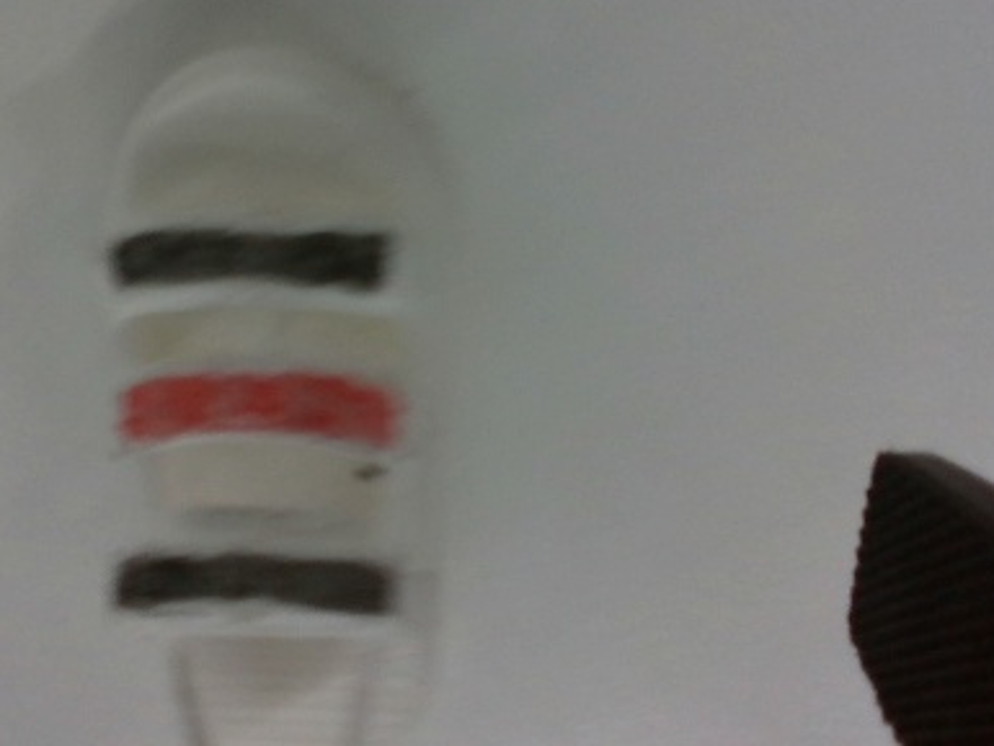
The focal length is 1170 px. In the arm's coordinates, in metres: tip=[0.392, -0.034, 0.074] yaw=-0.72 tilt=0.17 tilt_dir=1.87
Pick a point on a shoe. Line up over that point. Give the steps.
Shoe: pixel (256, 411)
Going straight down, the gripper lands at: (478, 329)
Error right in the image ~ -0.029 m
Error up in the image ~ 0.001 m
Image right, in the arm's axes = (cos(yaw), sin(yaw)) = (cos(-0.72), sin(-0.72)) = (0.752, -0.659)
Image up, in the arm's axes = (-sin(yaw), cos(yaw)) = (0.659, 0.752)
Move = error right * image right + error up * image up = -0.029 * (0.752, -0.659) + 0.001 * (0.659, 0.752) = (-0.021, 0.020) m
New position = tip + move = (0.392, -0.034) + (-0.021, 0.020) = (0.371, -0.014) m
Length of the move = sqrt((-0.021)**2 + 0.020**2) = 0.029 m
Lined up already (within 0.02 m)? 0.029 >= 0.02, so no
